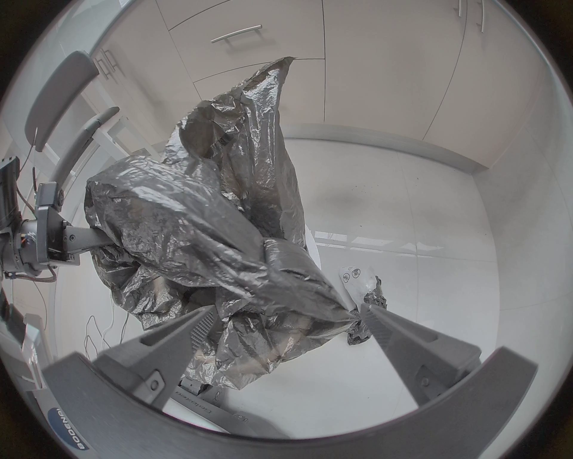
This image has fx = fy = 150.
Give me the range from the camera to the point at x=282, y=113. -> 467 millimeters
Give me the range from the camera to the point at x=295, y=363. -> 315 millimeters
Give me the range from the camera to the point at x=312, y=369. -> 303 millimeters
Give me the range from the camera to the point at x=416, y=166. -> 494 millimeters
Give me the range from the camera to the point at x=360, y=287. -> 311 millimeters
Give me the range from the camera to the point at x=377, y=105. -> 355 millimeters
